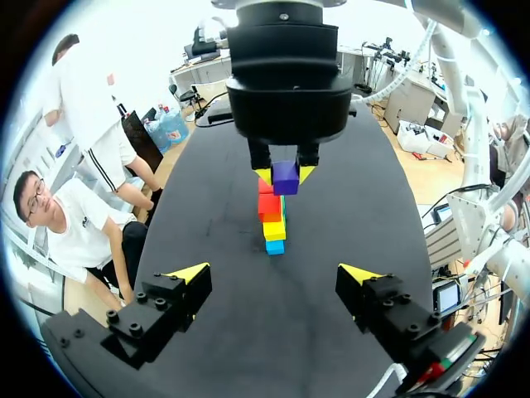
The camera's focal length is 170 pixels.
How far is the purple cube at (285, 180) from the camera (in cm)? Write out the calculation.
True span ~ 4.2 cm
Edge pixels: (285, 161), (285, 194)
Span in pixels = 194 - 161 = 33 px
Distance from the camera = focal length * true span / span in pixels = 170 * 4.2 / 33 = 21.6 cm
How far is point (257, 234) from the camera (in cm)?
34.0
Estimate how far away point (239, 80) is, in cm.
7.6
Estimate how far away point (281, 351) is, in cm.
21.8
